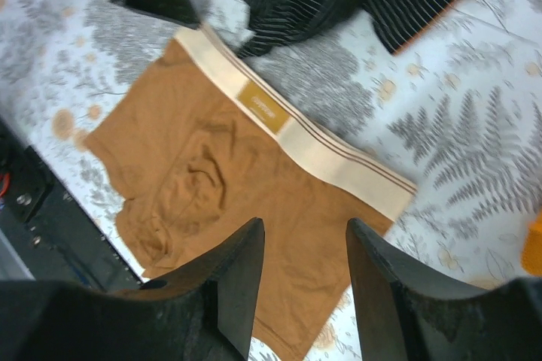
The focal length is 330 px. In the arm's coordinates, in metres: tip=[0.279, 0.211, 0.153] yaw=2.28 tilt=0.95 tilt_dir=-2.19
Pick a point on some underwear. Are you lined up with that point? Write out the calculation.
Underwear: pixel (204, 150)
Where the gripper would land if lowered straight down: (360, 210)
Offset right in the picture ~ -0.157 m
Offset up in the picture ~ 0.061 m
Picture right, in the arm's axes = (cos(yaw), sin(yaw)) = (cos(2.28), sin(2.28)) = (-0.651, 0.759)
Picture up, in the arm's axes = (-sin(yaw), cos(yaw)) = (-0.759, -0.651)
Move = offset right * picture right + offset up * picture up = -0.157 * (-0.651, 0.759) + 0.061 * (-0.759, -0.651) = (0.056, -0.159) m
Target = tip + move = (0.279, 0.211) + (0.056, -0.159) = (0.335, 0.052) m
Length of the move = sqrt(0.056**2 + (-0.159)**2) = 0.169 m
Lined up (within 0.02 m)? 0.169 >= 0.02, so no
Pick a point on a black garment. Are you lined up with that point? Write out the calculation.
Black garment: pixel (286, 22)
Where the gripper would land if lowered straight down: (360, 210)
Offset right in the picture ~ -0.054 m
Offset up in the picture ~ 0.161 m
Picture right, in the arm's axes = (cos(yaw), sin(yaw)) = (cos(2.28), sin(2.28)) = (-0.651, 0.759)
Picture up, in the arm's axes = (-sin(yaw), cos(yaw)) = (-0.759, -0.651)
Move = offset right * picture right + offset up * picture up = -0.054 * (-0.651, 0.759) + 0.161 * (-0.759, -0.651) = (-0.087, -0.146) m
Target = tip + move = (0.279, 0.211) + (-0.087, -0.146) = (0.192, 0.065) m
Length of the move = sqrt((-0.087)**2 + (-0.146)**2) = 0.170 m
Lined up (within 0.02 m)? 0.170 >= 0.02, so no
